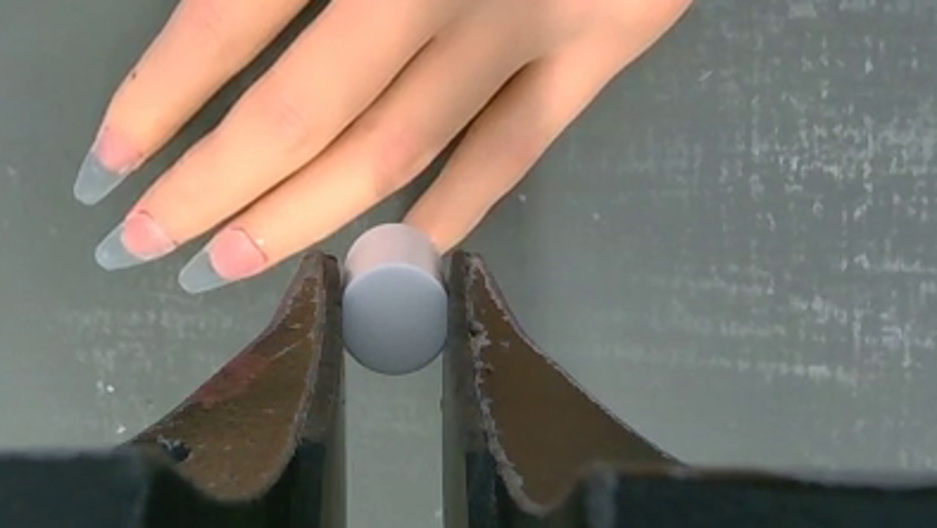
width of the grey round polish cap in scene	0.6 inches.
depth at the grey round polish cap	5.0 inches.
